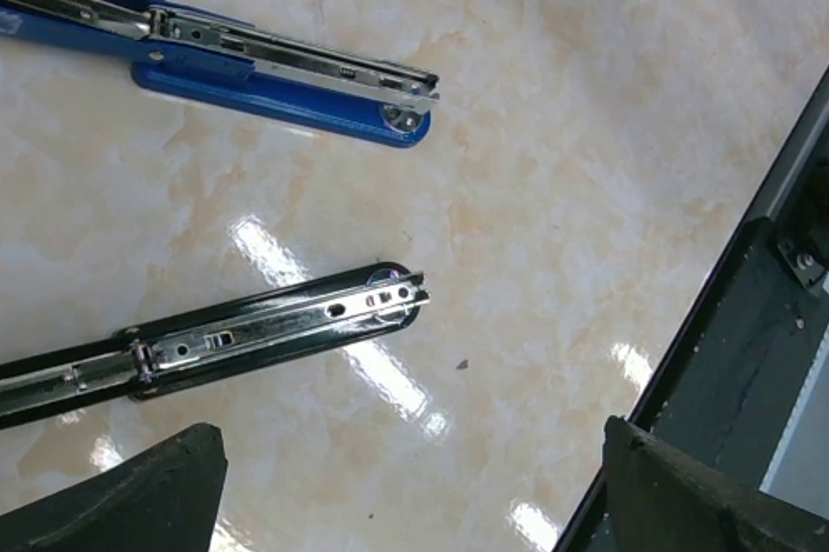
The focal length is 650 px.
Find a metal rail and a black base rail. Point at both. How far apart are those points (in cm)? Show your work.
Metal rail: at (262, 329), depth ≈ 28.2 cm
Black base rail: at (729, 356), depth ≈ 48.4 cm
Offset in the image plane ≈ 30.4 cm
Depth offset = 48.4 - 28.2 = 20.2 cm
Total distance = √(offset in the image plane² + depth offset²) = √(30.4² + 20.2²) = 36.5 cm
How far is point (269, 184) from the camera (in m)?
0.317
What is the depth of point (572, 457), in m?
0.403
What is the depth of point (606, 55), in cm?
44.8
